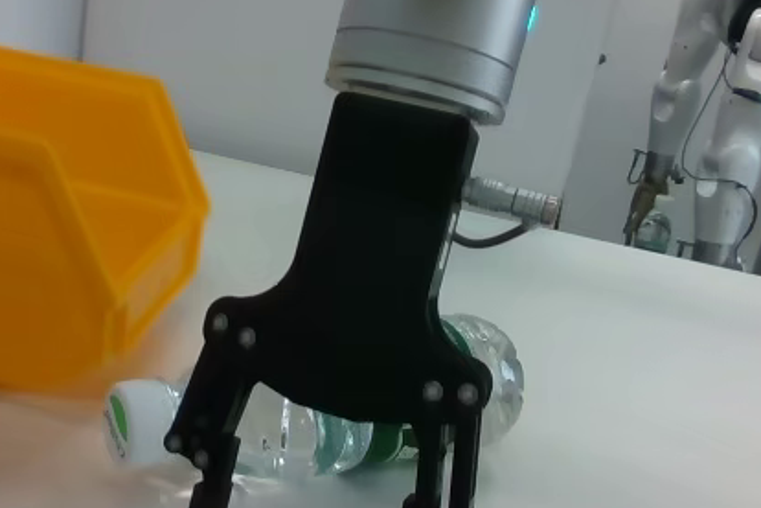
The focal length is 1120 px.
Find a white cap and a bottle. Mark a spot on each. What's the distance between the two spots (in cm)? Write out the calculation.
White cap: pixel (140, 407), depth ≈ 40.9 cm
Bottle: pixel (291, 440), depth ≈ 42.8 cm
Gap across the image ≈ 5.8 cm
Depth gap = 42.8 - 40.9 = 1.9 cm
Straight-line distance = √(gap across the image² + depth gap²) = √(5.8² + 1.9²) = 6.1 cm
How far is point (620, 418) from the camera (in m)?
0.55
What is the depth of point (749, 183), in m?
1.78
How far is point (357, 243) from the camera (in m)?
0.31
